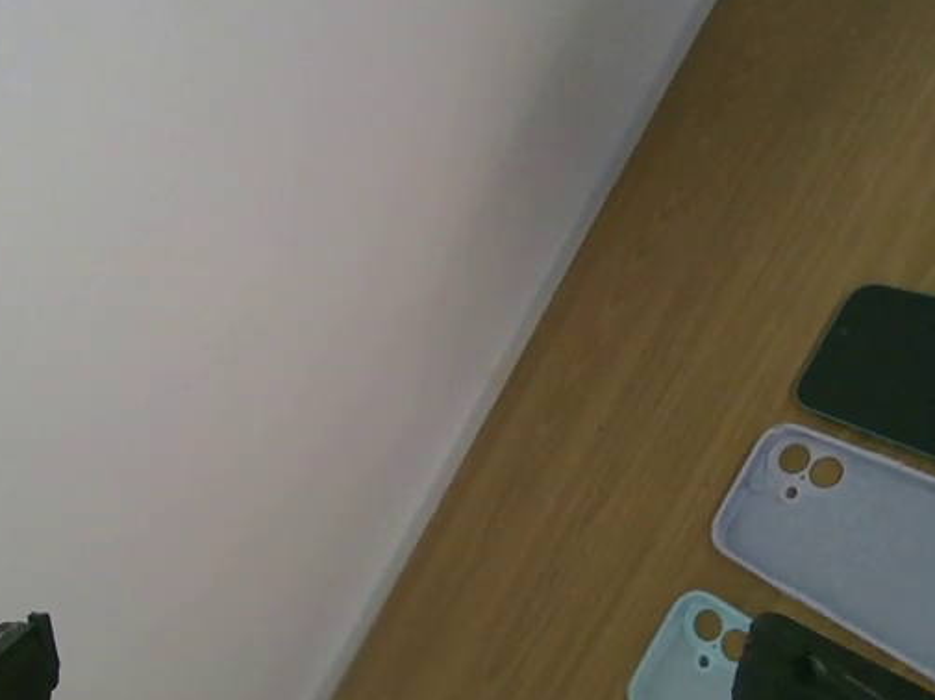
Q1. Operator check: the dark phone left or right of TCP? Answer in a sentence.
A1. For the dark phone, it's right.

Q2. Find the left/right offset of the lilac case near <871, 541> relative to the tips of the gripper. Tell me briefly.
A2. From here, 22.1 cm to the right.

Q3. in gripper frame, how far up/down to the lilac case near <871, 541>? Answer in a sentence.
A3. It's 12.6 cm down in the gripper's frame.

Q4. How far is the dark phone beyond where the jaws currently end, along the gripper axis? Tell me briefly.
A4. 24.4 cm along the approach axis.

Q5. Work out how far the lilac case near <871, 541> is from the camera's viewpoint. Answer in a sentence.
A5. The depth is 32.8 cm.

